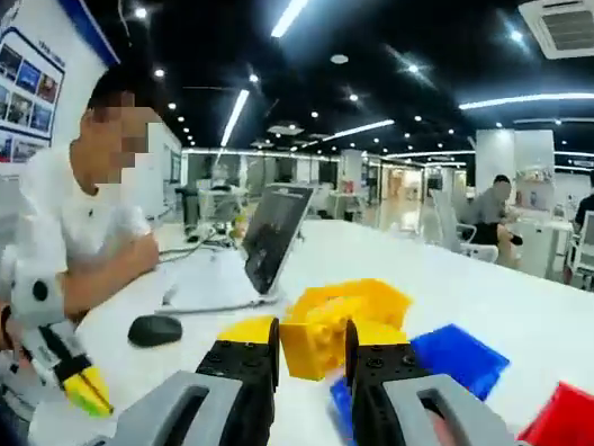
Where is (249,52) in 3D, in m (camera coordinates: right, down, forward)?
(-0.652, -2.155, 2.424)

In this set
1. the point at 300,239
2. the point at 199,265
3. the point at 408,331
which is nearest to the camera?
the point at 408,331

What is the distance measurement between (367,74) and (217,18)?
84.19 inches

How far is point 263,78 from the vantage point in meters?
3.134

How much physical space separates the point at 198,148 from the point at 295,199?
516.7 cm

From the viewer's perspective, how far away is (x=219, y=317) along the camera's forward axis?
16.21 inches

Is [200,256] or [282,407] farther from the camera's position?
[200,256]

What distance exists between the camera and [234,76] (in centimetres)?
301.7

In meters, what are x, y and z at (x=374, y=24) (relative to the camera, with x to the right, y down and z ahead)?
(0.755, -2.017, 1.695)

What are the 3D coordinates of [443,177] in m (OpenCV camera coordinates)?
(3.045, -0.916, 4.205)

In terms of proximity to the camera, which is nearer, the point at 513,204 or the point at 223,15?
the point at 223,15

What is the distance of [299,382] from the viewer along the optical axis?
265 millimetres

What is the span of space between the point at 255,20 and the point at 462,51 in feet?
7.628

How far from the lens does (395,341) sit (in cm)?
8.3

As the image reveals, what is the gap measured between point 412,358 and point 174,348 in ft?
1.184

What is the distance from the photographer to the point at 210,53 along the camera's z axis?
238.8 centimetres

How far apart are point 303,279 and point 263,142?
461.7 centimetres

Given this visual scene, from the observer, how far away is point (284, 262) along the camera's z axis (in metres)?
0.470

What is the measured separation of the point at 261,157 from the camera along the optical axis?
4816 mm

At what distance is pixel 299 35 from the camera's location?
208.3cm

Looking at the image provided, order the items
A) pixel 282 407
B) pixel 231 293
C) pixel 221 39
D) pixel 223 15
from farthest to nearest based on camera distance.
pixel 221 39, pixel 223 15, pixel 231 293, pixel 282 407

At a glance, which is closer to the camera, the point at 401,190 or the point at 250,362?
the point at 250,362

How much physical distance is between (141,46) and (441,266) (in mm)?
3661
